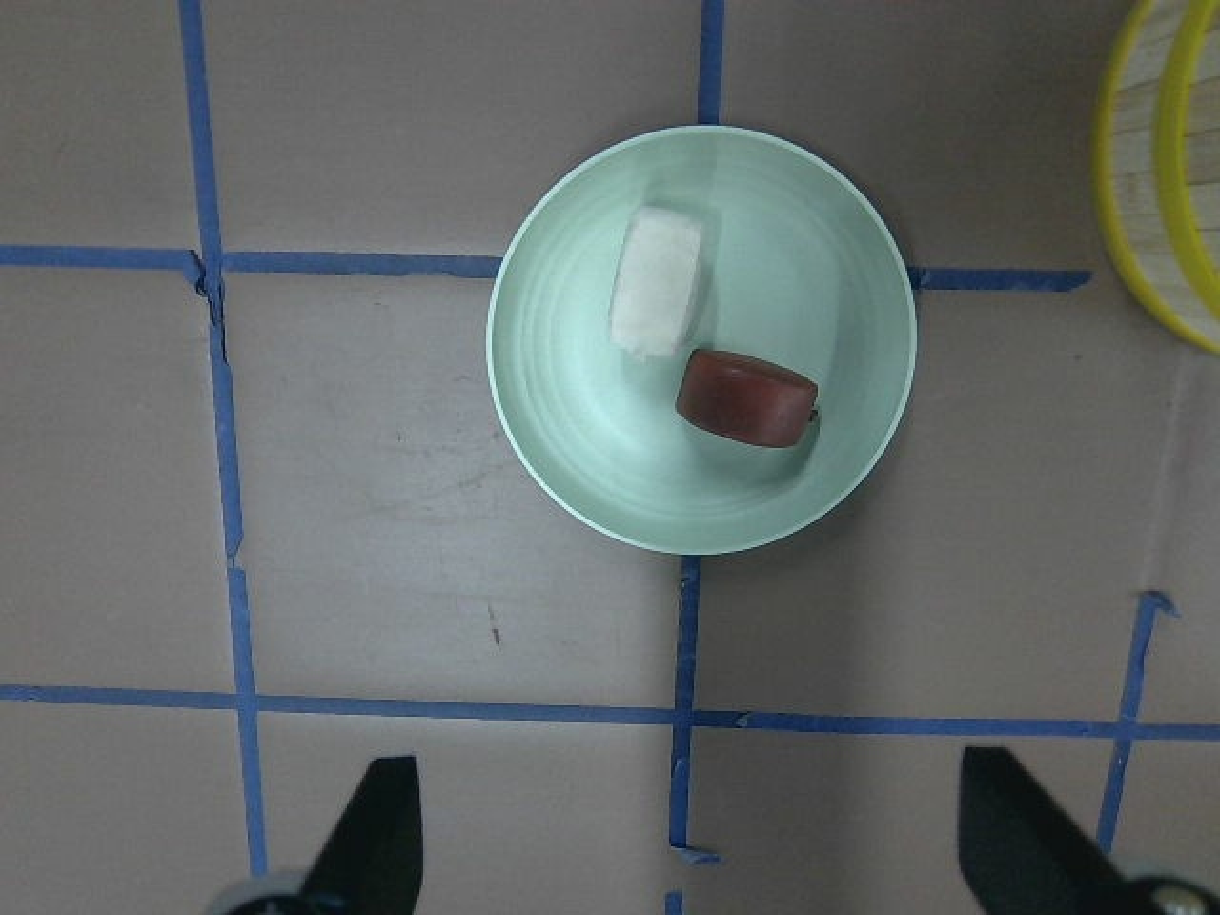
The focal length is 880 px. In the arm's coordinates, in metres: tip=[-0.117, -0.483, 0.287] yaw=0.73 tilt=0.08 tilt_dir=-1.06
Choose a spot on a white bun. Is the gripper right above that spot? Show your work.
White bun: at (664, 281)
Spot straight below the gripper: (652, 465)
Gap right in the image ≈ 0.006 m
Gap up in the image ≈ 0.091 m
Image right, in the arm's axes = (cos(yaw), sin(yaw)) = (cos(0.73), sin(0.73)) = (0.745, 0.667)
Image up, in the arm's axes = (-sin(yaw), cos(yaw)) = (-0.667, 0.745)
Move = gap right · image right + gap up · image up = 0.006 · (0.745, 0.667) + 0.091 · (-0.667, 0.745) = (-0.056, 0.072) m
Target = tip + move = (-0.117, -0.483) + (-0.056, 0.072) = (-0.173, -0.411) m
Distance to move = √((-0.056)² + 0.072²) = 0.091 m
Lined up (within 0.02 m)? 0.091 ≥ 0.02, so no
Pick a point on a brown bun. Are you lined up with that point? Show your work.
Brown bun: at (746, 397)
Spot straight below the gripper: (652, 465)
Gap right in the image ≈ 0.042 m
Gap up in the image ≈ 0.038 m
Image right, in the arm's axes = (cos(yaw), sin(yaw)) = (cos(0.73), sin(0.73)) = (0.745, 0.667)
Image up, in the arm's axes = (-sin(yaw), cos(yaw)) = (-0.667, 0.745)
Move = gap right · image right + gap up · image up = 0.042 · (0.745, 0.667) + 0.038 · (-0.667, 0.745) = (0.006, 0.056) m
Target = tip + move = (-0.117, -0.483) + (0.006, 0.056) = (-0.111, -0.427) m
Distance to move = √(0.006² + 0.056²) = 0.056 m
Lined up (within 0.02 m)? 0.056 ≥ 0.02, so no
